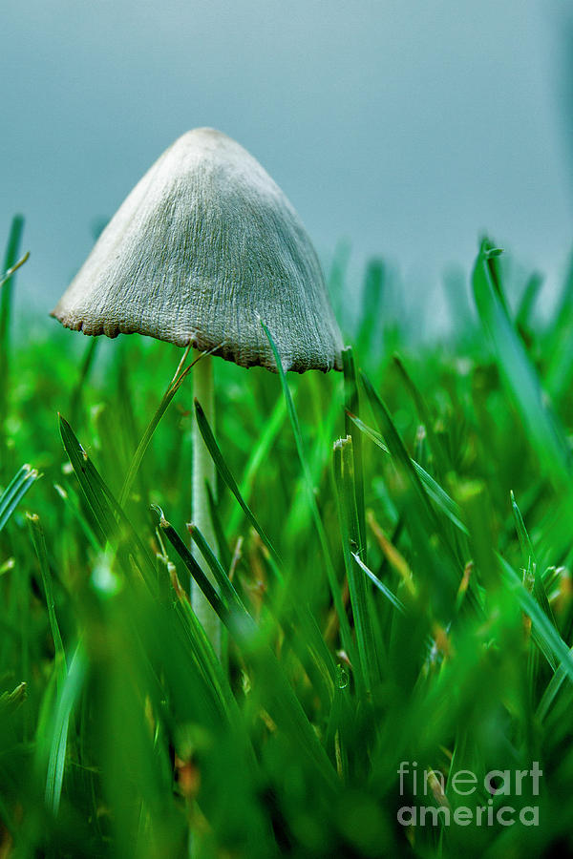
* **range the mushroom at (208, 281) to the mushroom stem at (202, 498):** 2 cm
